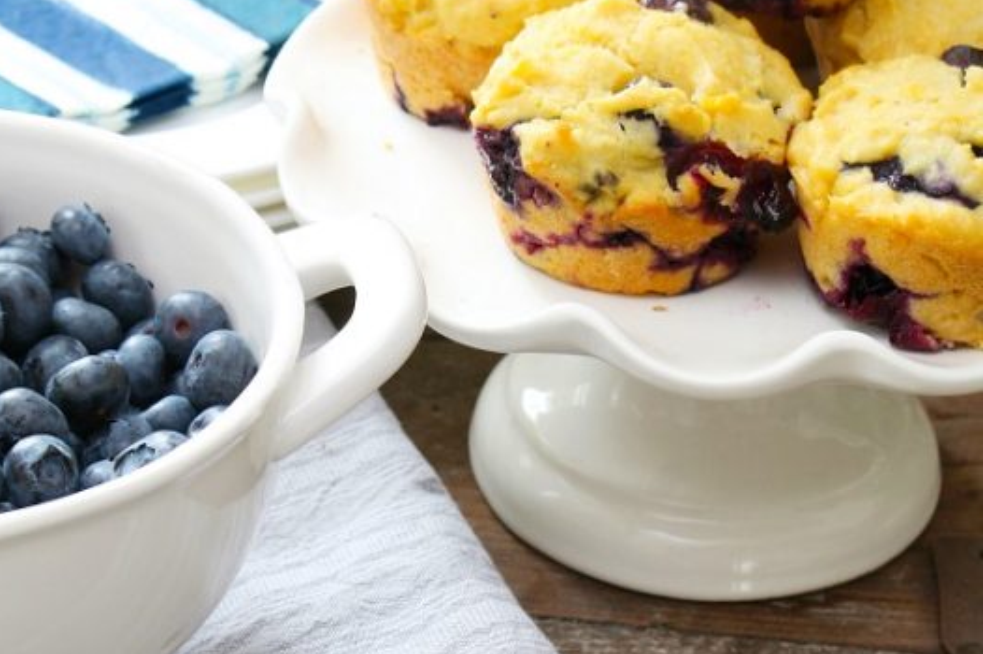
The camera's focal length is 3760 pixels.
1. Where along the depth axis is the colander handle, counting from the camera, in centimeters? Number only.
72.9
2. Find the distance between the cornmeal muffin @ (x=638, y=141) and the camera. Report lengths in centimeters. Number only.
77.9
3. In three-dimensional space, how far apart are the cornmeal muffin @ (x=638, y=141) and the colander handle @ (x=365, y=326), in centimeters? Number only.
8.5
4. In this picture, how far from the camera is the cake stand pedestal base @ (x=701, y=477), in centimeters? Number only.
83.3
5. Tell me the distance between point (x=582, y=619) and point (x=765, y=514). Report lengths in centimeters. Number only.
4.8
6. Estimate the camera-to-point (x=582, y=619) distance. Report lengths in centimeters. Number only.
82.1
